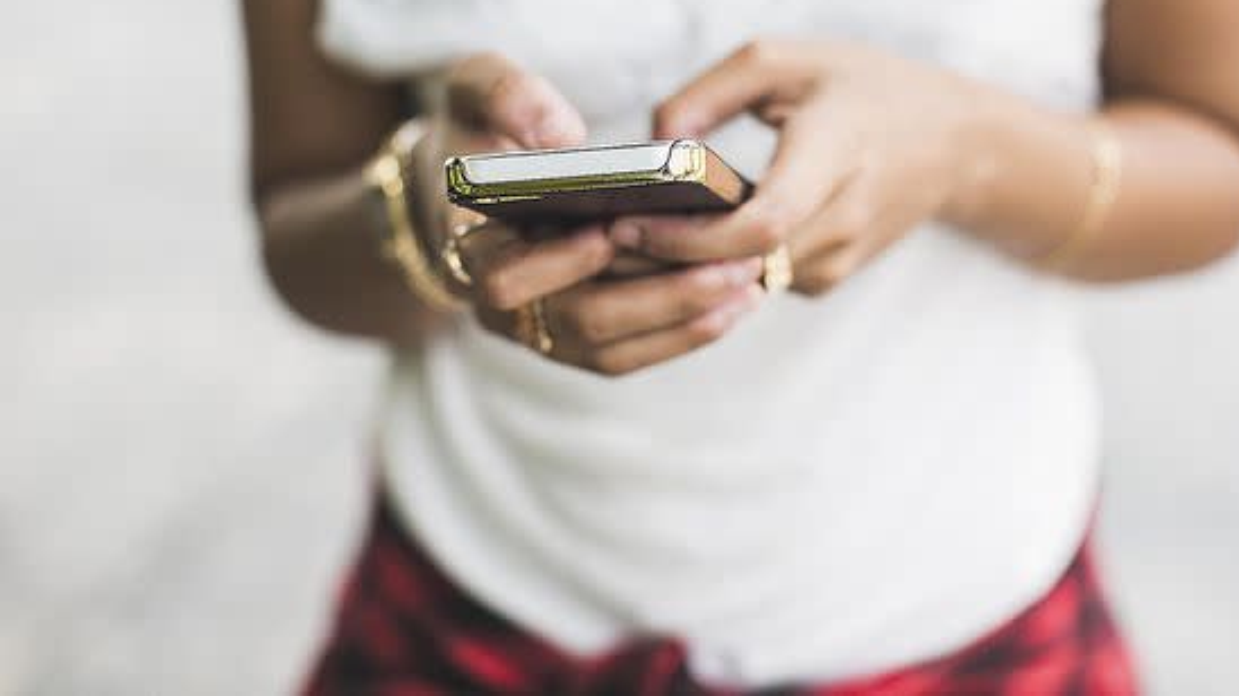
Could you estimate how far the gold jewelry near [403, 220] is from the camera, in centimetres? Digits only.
94.2
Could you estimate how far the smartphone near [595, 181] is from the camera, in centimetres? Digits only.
72.1
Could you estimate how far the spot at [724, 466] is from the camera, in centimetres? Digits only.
94.2
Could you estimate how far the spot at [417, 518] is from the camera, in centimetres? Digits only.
98.5
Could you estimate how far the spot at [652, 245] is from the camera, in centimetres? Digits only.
77.0
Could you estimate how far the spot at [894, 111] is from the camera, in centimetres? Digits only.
84.4
